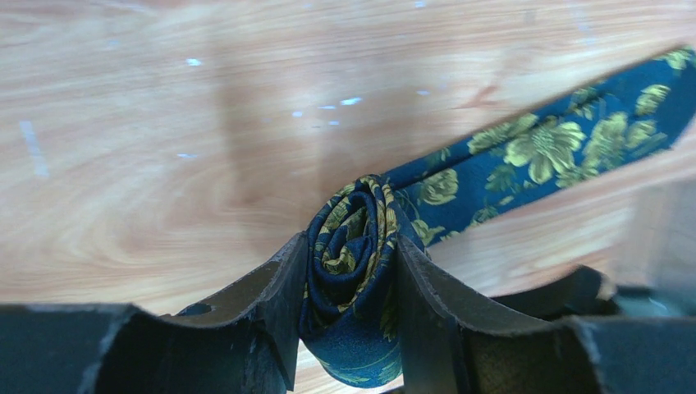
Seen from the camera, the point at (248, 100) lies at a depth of 0.157 m.
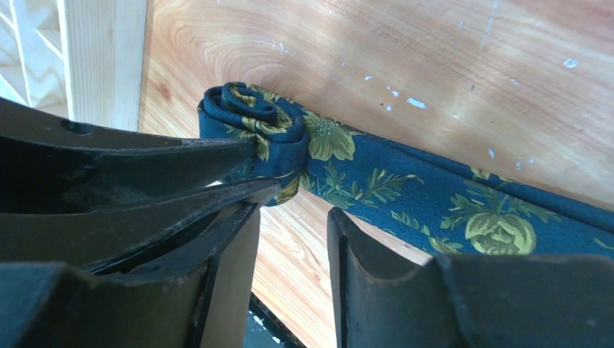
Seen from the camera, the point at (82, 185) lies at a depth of 0.114 m.
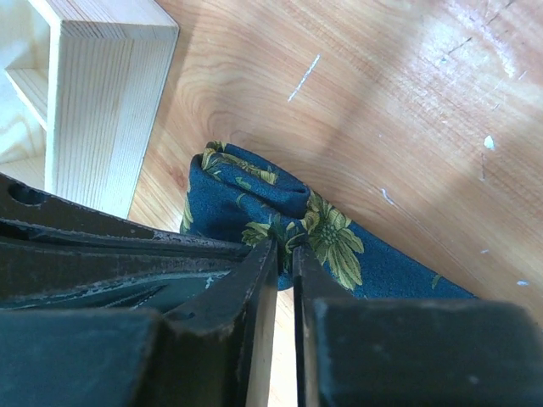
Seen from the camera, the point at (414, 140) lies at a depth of 0.121 m.
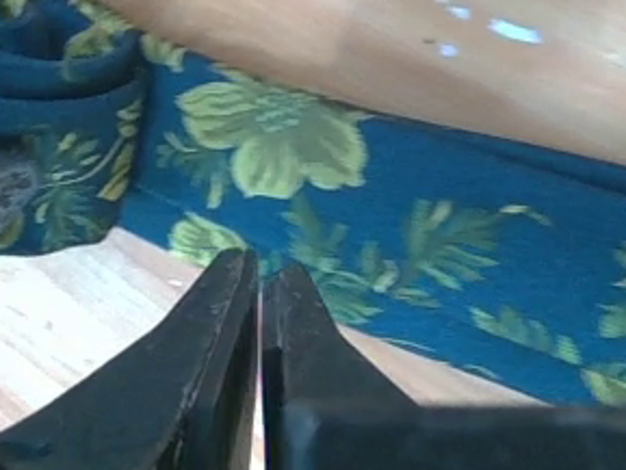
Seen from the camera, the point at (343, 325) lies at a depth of 0.201 m.
